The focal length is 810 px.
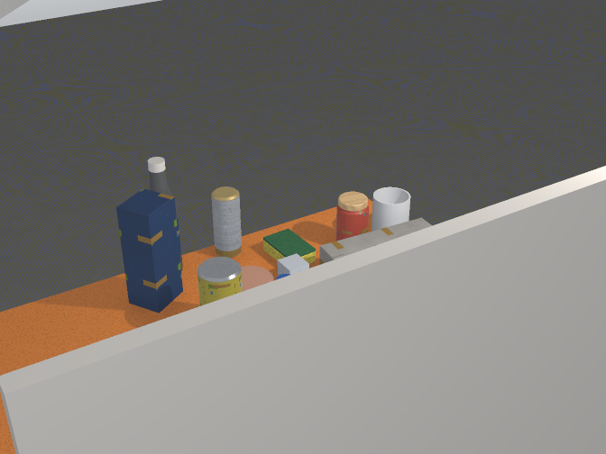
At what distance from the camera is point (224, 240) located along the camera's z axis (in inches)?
61.04

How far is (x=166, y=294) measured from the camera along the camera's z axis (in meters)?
1.425

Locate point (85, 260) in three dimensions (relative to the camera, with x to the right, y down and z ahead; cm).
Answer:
(-76.8, 11.9, 282.0)

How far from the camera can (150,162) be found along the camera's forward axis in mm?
1416

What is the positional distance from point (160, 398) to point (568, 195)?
415 millimetres

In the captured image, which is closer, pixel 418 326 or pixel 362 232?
pixel 418 326

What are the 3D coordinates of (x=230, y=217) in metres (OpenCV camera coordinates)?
(-0.138, -0.018, 1.526)

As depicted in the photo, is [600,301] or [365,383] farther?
[600,301]

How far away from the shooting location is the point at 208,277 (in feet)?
4.335

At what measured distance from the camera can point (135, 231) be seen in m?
1.347

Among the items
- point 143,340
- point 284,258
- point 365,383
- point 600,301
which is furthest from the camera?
point 284,258

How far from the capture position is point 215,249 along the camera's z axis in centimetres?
158.4

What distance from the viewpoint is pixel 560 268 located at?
2.623 ft

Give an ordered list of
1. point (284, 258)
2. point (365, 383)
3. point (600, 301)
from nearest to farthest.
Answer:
point (365, 383) → point (600, 301) → point (284, 258)

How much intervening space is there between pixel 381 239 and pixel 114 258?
1548 mm

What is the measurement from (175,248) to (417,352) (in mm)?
760

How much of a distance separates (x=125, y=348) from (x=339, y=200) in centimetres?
102.7

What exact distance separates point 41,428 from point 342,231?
42.05 inches

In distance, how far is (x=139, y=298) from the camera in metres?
1.424

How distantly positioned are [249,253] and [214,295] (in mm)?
267

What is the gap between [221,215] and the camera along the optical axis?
152.3cm

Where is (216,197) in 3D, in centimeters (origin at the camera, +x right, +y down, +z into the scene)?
(-16.2, -5.5, 151.0)

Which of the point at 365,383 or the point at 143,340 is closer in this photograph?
the point at 143,340
